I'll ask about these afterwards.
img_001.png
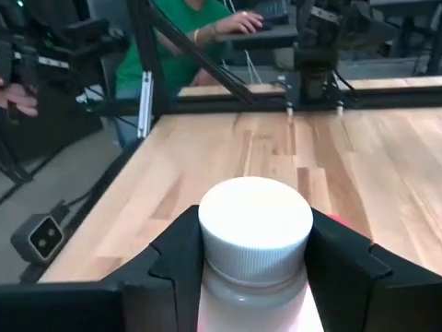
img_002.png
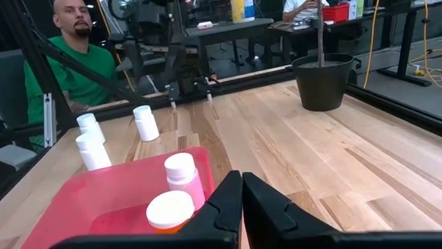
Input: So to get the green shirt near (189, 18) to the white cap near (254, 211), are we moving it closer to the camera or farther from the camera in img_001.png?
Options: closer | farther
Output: closer
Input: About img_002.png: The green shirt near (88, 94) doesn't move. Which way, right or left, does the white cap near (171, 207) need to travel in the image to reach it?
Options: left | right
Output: left
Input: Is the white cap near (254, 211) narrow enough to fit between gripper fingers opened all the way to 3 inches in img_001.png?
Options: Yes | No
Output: Yes
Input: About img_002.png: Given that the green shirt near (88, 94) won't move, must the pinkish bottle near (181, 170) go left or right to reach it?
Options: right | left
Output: left
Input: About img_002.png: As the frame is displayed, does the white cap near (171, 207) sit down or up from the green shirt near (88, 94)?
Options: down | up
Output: down
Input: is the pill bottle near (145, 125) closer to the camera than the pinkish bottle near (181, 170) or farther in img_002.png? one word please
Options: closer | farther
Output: farther
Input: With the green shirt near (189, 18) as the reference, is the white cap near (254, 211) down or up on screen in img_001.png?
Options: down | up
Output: down
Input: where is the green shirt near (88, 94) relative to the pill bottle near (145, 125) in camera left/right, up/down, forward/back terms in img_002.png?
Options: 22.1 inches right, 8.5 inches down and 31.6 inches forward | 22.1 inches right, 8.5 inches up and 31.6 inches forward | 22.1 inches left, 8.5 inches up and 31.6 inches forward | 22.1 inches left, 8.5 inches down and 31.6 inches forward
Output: 22.1 inches left, 8.5 inches up and 31.6 inches forward
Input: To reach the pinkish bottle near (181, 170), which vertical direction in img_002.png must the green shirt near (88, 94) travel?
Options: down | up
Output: down
